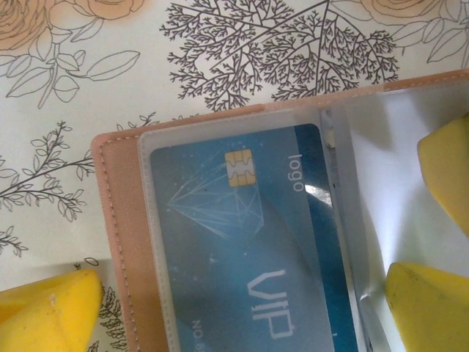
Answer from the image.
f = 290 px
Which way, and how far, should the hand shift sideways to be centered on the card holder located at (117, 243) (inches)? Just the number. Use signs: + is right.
-1.7
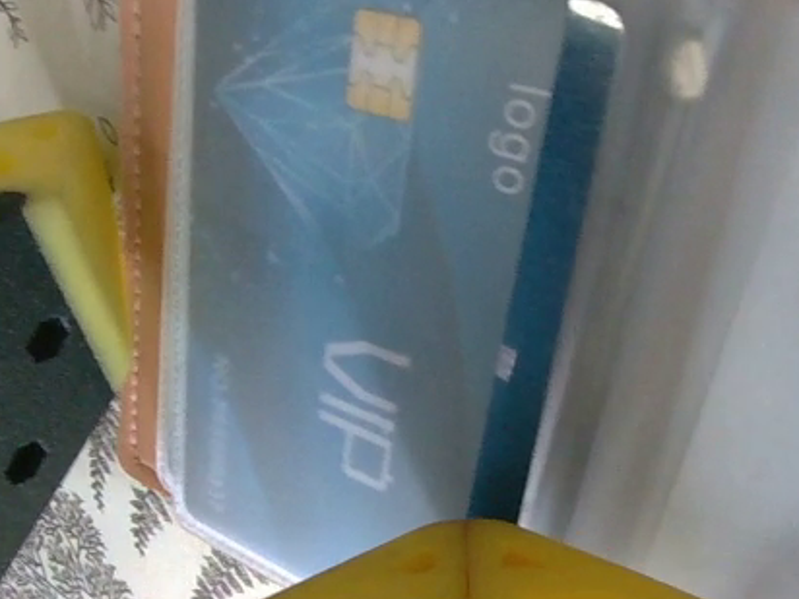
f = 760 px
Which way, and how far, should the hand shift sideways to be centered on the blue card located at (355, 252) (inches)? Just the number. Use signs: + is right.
-0.5
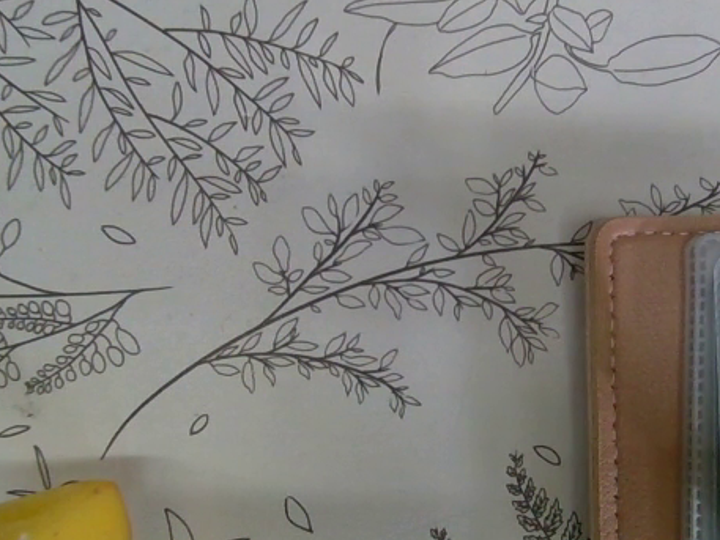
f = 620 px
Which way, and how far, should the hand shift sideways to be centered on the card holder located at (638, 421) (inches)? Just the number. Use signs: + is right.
+1.3
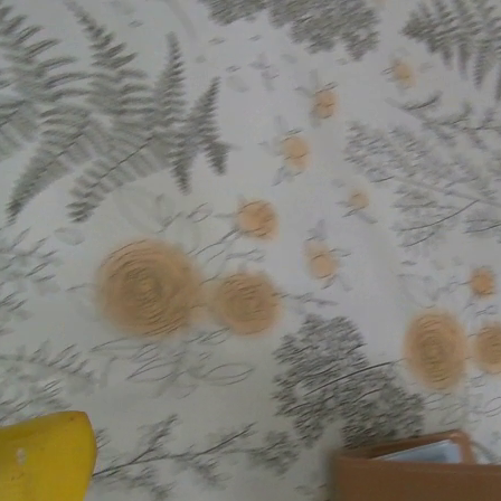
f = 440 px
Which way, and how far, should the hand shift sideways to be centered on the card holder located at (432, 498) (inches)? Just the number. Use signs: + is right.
+1.9
